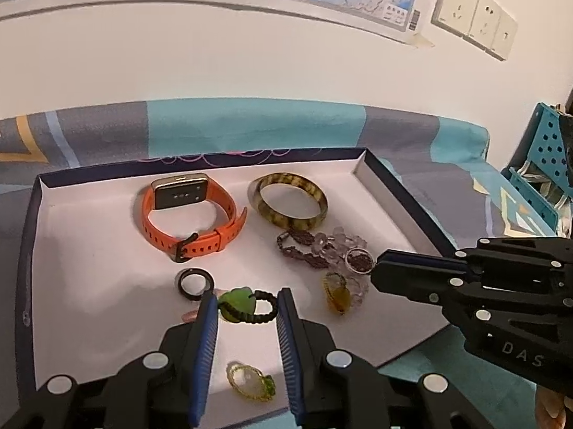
The z-distance from the camera to the orange watch is 22.6 centimeters.
The orange watch is roughly 6.8 centimeters across.
